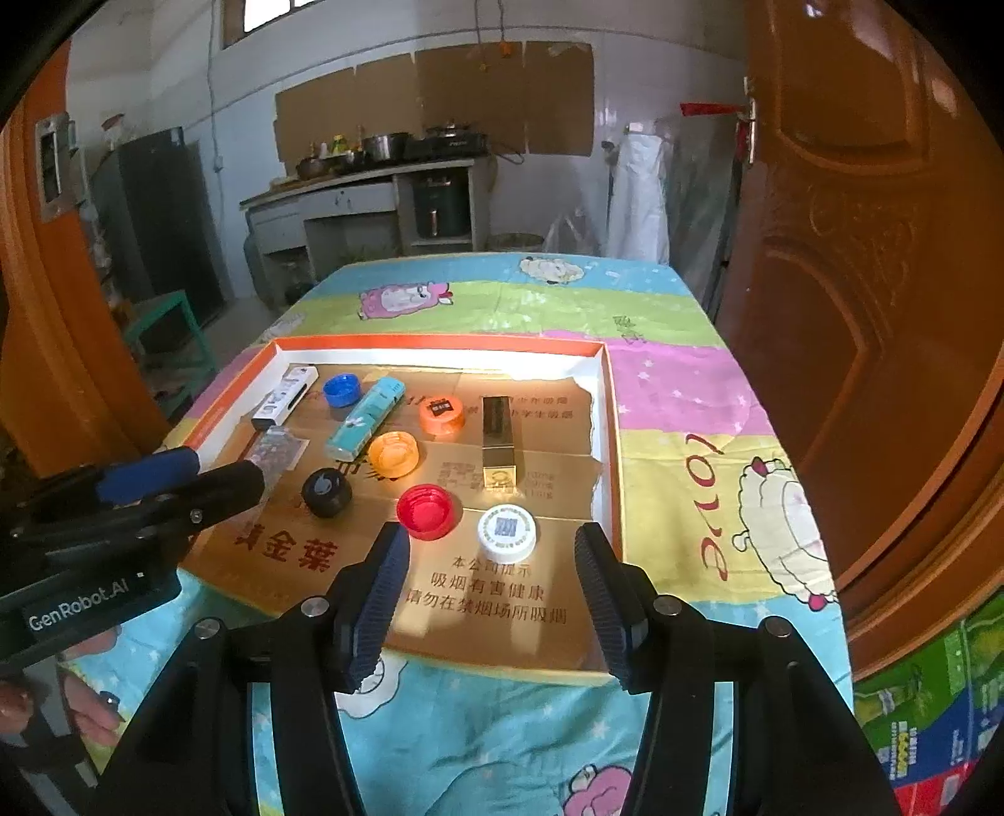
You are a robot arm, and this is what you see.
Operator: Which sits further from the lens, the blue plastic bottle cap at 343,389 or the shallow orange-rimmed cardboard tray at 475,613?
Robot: The blue plastic bottle cap.
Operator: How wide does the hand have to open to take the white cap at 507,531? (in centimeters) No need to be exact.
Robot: Approximately 3 cm.
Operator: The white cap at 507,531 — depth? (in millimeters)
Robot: Approximately 188 mm.
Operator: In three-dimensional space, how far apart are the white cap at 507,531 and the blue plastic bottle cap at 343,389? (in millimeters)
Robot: Approximately 184 mm.
